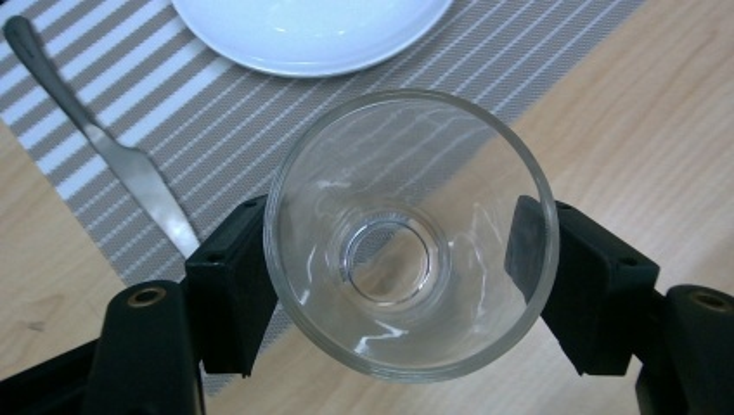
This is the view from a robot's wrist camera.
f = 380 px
Give the pixel coordinates of a silver table knife. If it isn't there, say "skip".

(113, 156)

